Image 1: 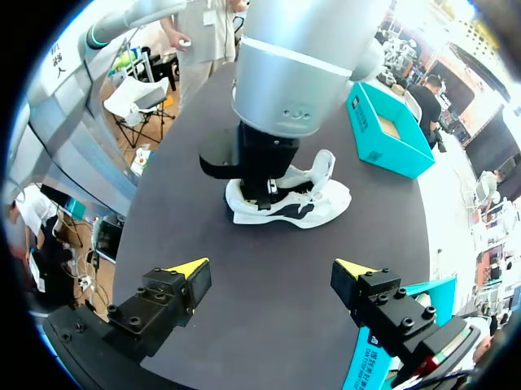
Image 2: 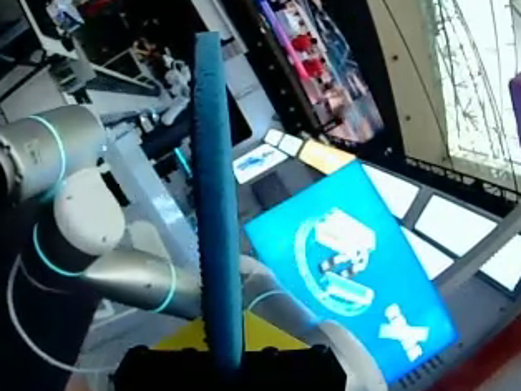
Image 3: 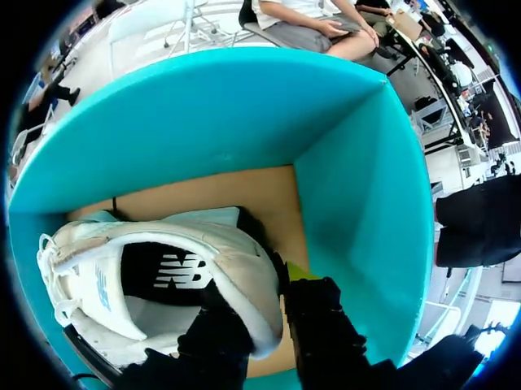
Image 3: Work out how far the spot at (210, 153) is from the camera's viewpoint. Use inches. approx. 4.2 in
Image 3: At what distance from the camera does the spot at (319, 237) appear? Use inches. approx. 5.7 in
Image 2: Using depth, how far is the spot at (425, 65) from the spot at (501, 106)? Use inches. approx. 59.5 in
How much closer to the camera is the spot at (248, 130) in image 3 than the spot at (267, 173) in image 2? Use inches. 258.3 in
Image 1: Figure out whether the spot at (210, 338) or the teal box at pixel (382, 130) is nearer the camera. the spot at (210, 338)
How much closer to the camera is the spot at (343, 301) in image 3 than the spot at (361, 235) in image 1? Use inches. 11.4 in
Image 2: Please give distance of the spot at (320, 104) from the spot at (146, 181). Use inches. approx. 195.8 in
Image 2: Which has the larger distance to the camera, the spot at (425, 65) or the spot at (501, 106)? the spot at (425, 65)
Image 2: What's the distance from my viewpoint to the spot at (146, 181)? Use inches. approx. 84.0 in
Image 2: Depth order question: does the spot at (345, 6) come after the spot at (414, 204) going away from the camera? yep
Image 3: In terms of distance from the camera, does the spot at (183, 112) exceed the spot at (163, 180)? nope
